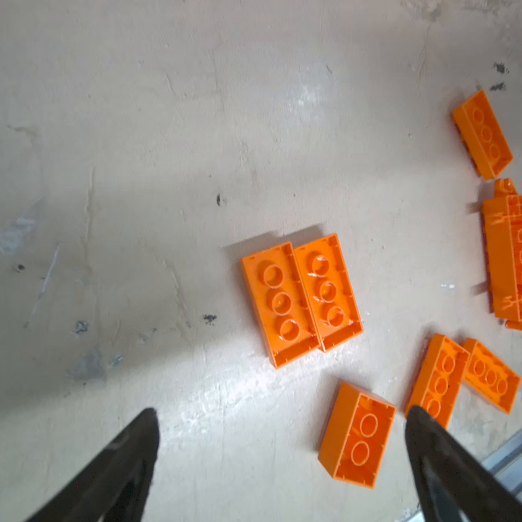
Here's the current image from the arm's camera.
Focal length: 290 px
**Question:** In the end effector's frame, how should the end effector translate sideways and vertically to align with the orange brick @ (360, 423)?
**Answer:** right 5.0 cm, down 8.1 cm

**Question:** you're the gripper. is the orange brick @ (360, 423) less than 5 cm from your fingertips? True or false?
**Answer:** false

